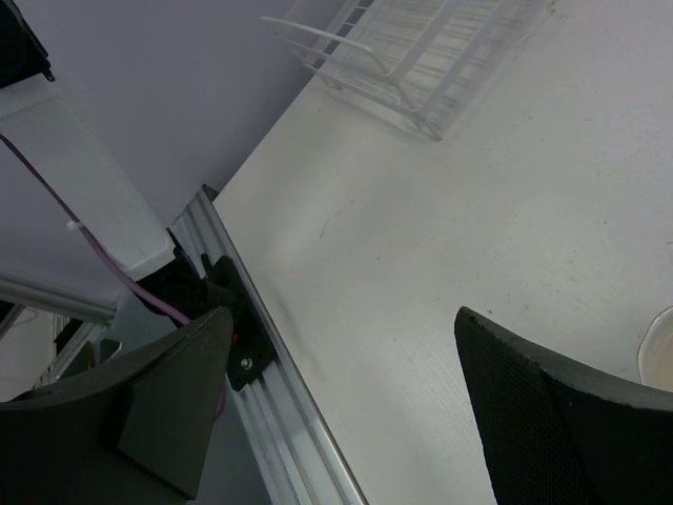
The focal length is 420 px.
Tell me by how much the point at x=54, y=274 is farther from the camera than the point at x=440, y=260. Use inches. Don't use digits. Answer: Twelve inches.
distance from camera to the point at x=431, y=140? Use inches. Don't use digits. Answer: Eighteen inches.
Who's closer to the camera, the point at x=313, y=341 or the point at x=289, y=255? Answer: The point at x=313, y=341.
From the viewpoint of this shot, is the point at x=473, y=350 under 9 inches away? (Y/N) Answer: Y.
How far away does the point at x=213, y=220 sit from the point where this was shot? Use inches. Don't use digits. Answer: Twenty-six inches.
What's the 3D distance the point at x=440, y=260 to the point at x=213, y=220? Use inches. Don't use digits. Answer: Sixteen inches.
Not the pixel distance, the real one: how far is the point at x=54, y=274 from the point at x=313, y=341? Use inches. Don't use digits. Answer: Twenty inches.
